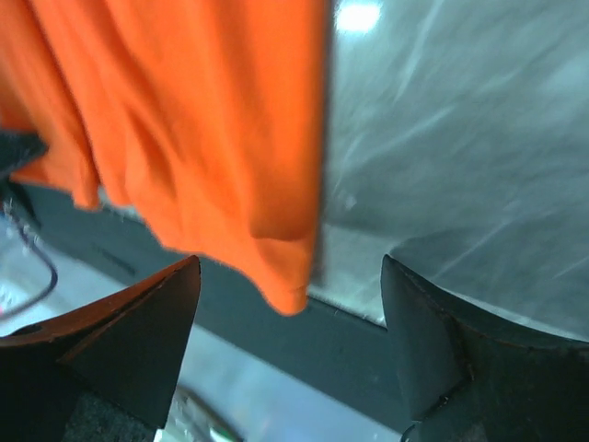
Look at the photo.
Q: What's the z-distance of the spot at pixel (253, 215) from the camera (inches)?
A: The spot at pixel (253, 215) sits about 6.0 inches away.
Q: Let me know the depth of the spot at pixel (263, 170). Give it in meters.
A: Close to 0.139 meters.
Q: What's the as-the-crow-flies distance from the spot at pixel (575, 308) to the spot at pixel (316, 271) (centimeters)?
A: Estimated: 10.6 centimeters.
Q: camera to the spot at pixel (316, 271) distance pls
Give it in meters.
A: It's roughly 0.183 meters from the lens.
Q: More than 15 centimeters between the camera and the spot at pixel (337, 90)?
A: No
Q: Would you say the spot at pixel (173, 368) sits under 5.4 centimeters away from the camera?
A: No
